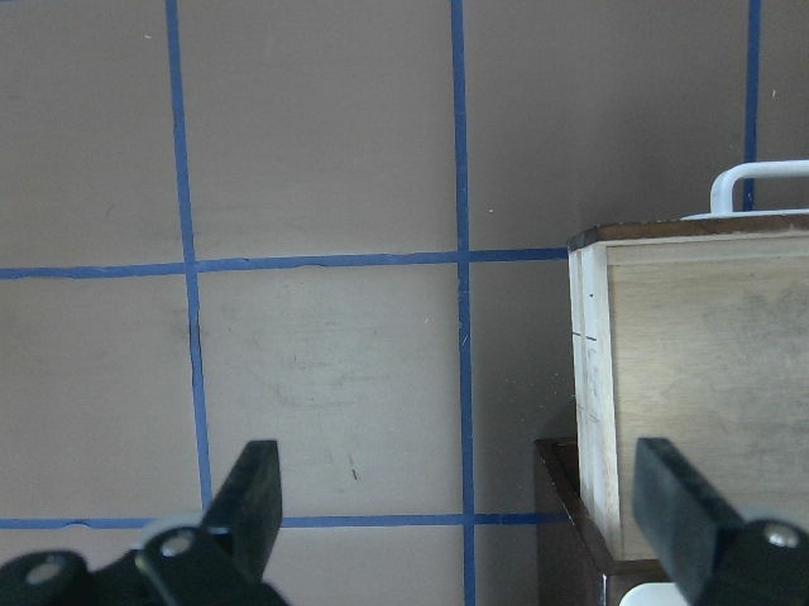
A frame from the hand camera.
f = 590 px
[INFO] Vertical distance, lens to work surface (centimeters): 51
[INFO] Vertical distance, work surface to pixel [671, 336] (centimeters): 12
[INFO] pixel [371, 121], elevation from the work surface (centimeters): 0
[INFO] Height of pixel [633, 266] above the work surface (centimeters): 13
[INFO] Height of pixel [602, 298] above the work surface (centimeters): 16
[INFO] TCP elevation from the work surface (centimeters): 35
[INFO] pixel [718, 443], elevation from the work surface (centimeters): 13
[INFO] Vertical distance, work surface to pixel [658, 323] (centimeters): 12
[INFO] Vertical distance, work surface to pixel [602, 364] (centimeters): 16
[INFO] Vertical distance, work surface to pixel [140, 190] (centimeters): 0
